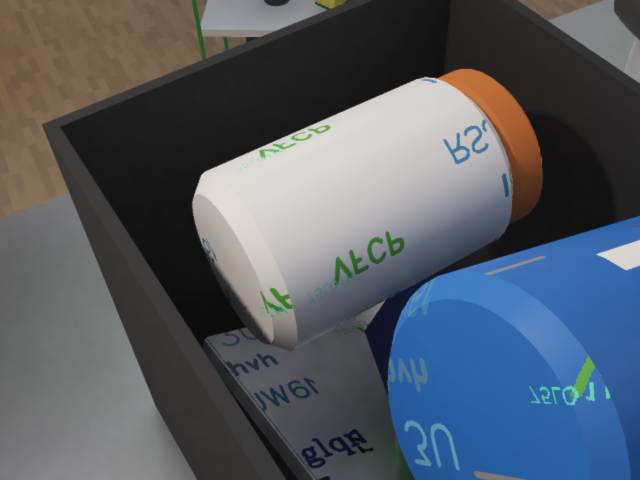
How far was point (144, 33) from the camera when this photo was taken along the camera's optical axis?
2.085m

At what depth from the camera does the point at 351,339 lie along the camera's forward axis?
0.413 m

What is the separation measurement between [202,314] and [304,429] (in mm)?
104

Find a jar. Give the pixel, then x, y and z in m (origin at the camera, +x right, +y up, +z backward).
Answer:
(366, 203), at (0.016, 0.012, -0.266)

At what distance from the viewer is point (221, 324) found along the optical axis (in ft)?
1.444

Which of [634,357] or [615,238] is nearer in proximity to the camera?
[634,357]

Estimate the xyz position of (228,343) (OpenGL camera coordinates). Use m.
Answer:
(-0.046, -0.052, -0.393)

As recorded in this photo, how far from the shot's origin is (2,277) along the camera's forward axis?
533mm

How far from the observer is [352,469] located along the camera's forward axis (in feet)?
1.091

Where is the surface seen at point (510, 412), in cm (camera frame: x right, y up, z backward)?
(4.7, -4.2, -19.3)

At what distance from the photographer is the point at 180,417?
34.3 centimetres

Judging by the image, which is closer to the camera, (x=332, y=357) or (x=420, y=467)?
(x=420, y=467)

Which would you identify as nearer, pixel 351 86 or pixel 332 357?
pixel 351 86

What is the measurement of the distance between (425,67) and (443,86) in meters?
0.102

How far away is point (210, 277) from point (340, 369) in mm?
82

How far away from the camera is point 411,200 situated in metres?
0.272

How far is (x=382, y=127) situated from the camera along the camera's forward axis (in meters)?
0.280

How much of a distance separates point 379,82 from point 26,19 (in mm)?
2021
